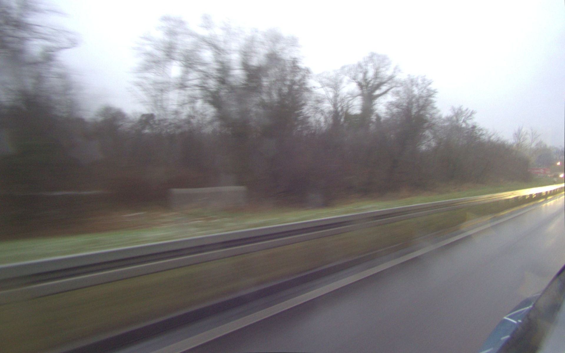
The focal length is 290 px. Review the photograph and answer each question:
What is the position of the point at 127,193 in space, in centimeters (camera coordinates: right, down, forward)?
(-833, 109, 1611)

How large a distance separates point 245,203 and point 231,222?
12.6 ft

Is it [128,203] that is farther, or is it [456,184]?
[456,184]

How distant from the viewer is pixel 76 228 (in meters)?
11.4

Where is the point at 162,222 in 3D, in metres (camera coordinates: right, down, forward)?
(-5.11, 2.11, 12.89)

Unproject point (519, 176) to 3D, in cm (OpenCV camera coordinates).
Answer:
(4297, 64, 5220)

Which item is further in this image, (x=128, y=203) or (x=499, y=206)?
(x=128, y=203)

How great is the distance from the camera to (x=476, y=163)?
45.0 meters

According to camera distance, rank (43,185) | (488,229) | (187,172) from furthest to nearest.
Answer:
(187,172), (43,185), (488,229)

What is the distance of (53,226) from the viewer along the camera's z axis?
476 inches

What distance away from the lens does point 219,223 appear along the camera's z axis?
1324cm

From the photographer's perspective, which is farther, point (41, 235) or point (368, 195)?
point (368, 195)

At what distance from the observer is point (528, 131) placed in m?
64.3

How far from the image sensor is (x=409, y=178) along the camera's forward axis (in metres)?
28.9

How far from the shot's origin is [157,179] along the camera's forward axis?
18.4 metres

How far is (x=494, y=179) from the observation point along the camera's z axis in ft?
155

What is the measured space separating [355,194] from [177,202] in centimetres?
1619

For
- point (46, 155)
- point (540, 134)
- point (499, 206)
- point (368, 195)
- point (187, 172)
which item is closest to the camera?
point (46, 155)

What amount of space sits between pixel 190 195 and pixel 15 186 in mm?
8569

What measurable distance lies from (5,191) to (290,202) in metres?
13.8

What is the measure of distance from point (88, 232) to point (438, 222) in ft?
39.5

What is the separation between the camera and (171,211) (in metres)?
15.8

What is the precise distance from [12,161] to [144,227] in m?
4.90
